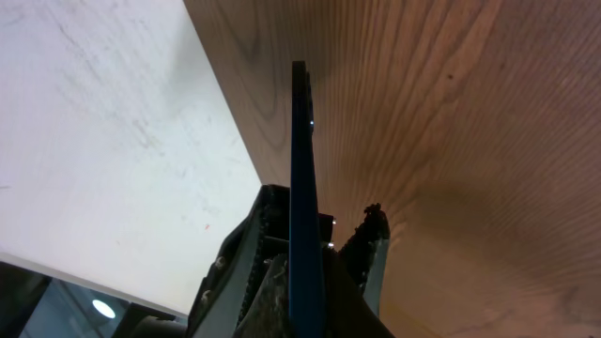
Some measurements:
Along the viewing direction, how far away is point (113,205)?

44.6 cm

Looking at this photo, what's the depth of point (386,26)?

24.0 cm

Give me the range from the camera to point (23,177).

33.7 cm

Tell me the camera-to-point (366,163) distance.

40.1 cm

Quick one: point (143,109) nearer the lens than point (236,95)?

yep

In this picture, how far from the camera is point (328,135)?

40.9 cm

